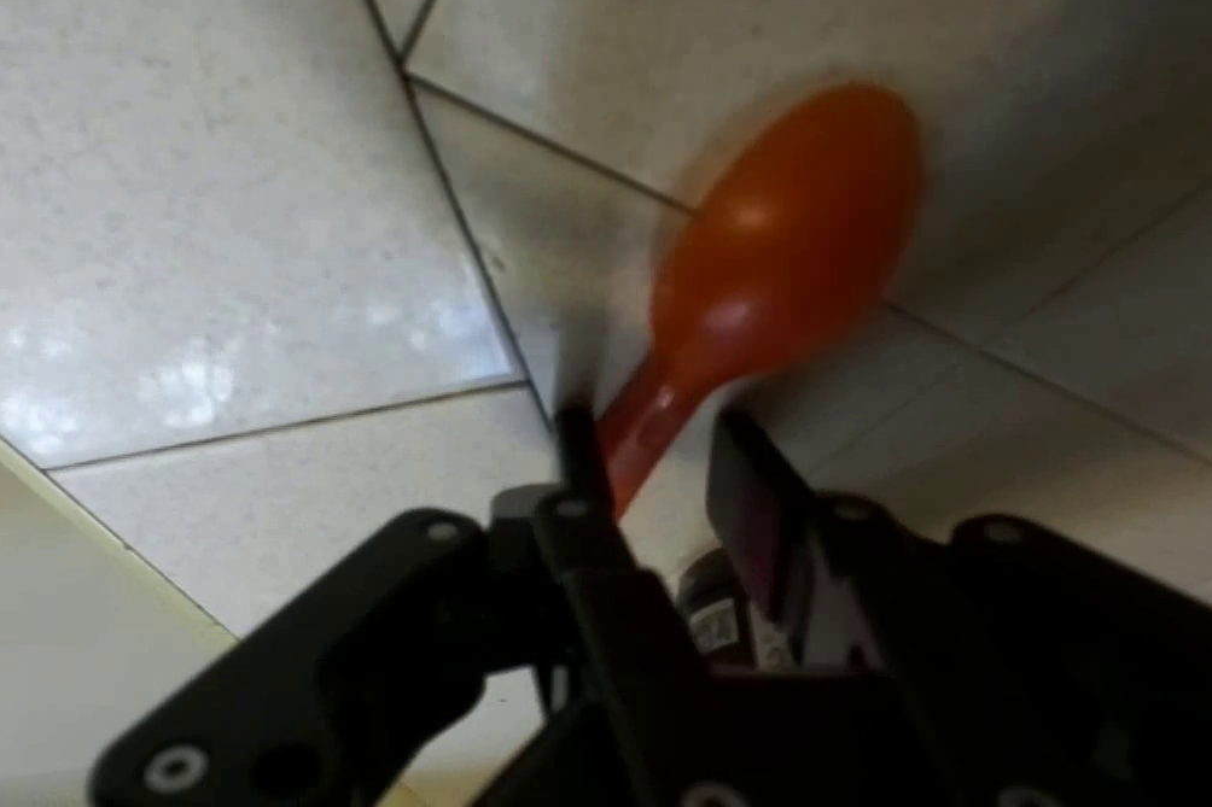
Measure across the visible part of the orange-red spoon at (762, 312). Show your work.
Physical size ≈ 2.8 cm
Endpoints: (679, 232), (807, 356)
Apparent size = √((807 − 679)² + (356 − 232)²) = 178 px
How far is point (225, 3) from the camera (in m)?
0.11
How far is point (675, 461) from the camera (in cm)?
17.9
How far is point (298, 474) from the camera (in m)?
0.18
